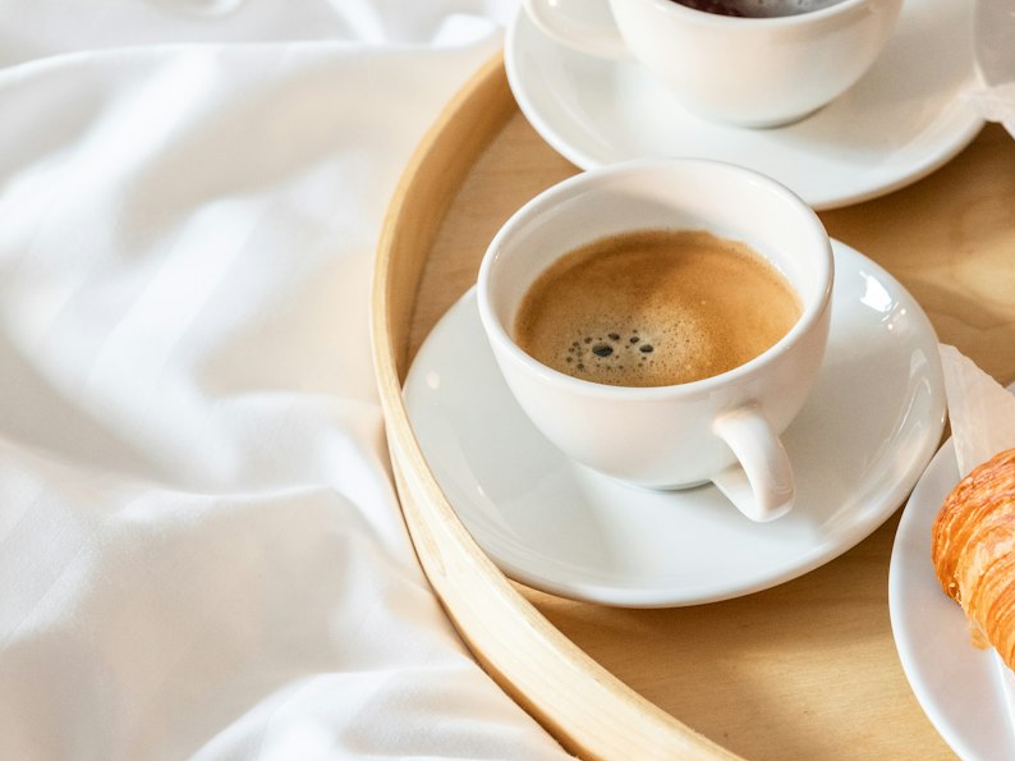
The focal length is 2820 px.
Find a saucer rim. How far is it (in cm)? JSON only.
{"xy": [740, 527], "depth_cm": 72.4}
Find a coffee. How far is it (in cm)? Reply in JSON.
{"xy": [656, 307], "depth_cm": 73.6}
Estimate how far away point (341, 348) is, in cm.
83.0
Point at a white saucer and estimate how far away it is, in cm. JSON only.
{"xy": [684, 523], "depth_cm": 72.6}
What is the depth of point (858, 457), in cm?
73.5
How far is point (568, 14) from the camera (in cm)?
83.7
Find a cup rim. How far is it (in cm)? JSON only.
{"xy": [648, 392], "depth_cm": 68.3}
